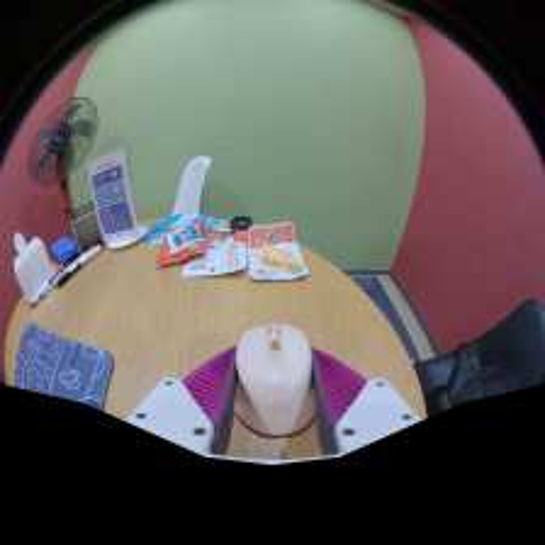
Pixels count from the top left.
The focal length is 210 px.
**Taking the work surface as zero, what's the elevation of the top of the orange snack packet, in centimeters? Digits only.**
3.4

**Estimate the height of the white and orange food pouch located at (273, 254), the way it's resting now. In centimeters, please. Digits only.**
1.9

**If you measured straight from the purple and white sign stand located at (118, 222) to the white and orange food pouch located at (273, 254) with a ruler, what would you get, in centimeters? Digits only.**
32.0

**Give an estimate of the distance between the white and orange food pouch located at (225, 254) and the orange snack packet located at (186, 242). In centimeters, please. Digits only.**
6.8

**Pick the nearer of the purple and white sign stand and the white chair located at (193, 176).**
purple and white sign stand

